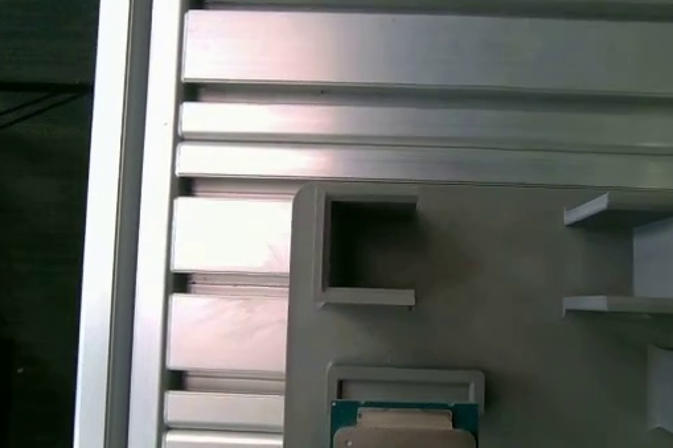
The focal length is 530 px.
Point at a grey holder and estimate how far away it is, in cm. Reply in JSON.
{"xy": [667, 233], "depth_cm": 18.1}
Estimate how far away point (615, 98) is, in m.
0.215
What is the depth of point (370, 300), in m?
0.168
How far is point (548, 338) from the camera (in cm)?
20.4
